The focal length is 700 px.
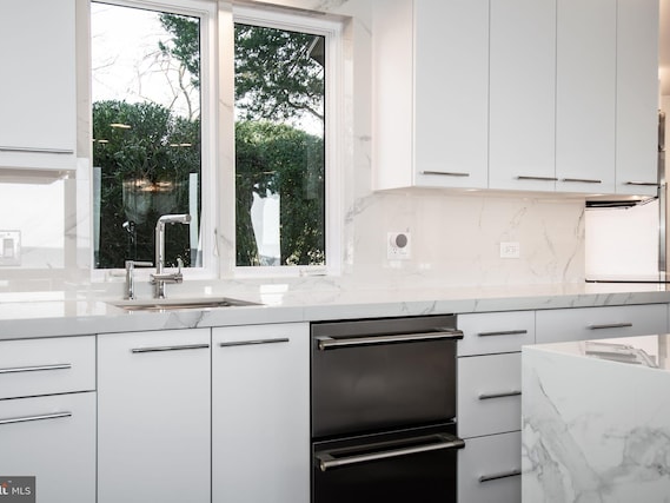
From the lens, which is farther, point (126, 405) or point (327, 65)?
point (327, 65)

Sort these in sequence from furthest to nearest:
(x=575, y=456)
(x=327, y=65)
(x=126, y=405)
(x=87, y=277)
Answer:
(x=327, y=65) → (x=87, y=277) → (x=126, y=405) → (x=575, y=456)

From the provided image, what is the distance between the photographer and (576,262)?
3816mm

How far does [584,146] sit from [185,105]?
1.86m

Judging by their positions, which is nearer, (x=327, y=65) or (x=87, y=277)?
(x=87, y=277)

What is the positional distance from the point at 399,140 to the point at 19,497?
1.96 metres

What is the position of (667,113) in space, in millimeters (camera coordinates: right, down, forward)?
(2235, -927, 4748)

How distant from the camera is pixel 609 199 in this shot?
379 cm

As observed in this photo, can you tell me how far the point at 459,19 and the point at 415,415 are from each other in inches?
65.6

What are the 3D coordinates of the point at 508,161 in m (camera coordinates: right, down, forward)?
(0.77, -0.40, 3.14)

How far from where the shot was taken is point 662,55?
442cm

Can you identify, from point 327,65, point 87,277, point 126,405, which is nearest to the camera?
point 126,405

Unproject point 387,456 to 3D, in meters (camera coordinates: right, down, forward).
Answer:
(0.18, 0.69, 2.37)

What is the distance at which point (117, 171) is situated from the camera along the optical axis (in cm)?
276

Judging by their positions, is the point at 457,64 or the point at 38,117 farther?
the point at 457,64

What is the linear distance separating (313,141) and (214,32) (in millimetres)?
643

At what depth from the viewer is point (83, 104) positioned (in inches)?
103

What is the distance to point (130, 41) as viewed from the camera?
110 inches

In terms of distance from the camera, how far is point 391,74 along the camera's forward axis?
3.07 m

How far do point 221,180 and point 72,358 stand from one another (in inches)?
46.1

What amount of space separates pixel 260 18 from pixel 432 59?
2.53 ft

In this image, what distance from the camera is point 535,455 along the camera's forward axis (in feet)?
5.48

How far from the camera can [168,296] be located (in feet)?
9.00
